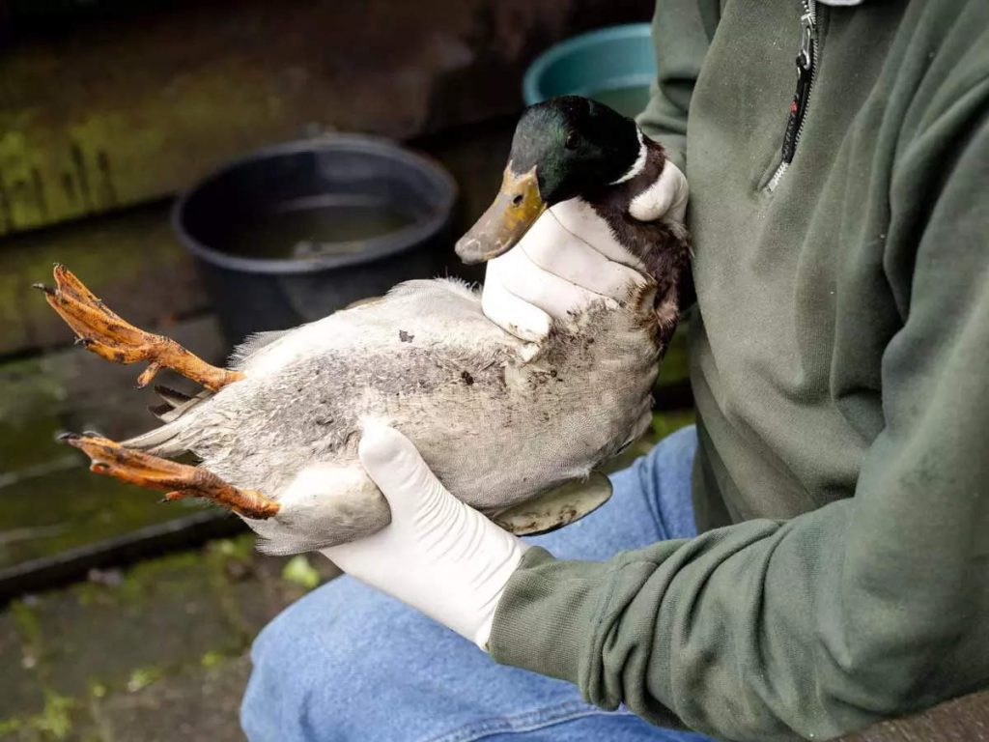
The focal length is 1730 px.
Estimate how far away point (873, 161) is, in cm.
96.4
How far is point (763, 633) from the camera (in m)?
1.027
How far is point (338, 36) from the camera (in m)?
2.180
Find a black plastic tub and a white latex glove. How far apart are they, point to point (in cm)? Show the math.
Black plastic tub: pixel (315, 228), depth ≈ 218.0 cm
White latex glove: pixel (429, 542), depth ≈ 116.7 cm
Difference in the image plane ≈ 34.7 cm
Depth difference = 218.0 - 116.7 = 101.3 cm
Straight-line distance = √(difference in the image plane² + depth difference²) = √(34.7² + 101.3²) = 107.1 cm
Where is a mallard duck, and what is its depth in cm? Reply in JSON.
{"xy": [424, 368], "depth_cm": 114.4}
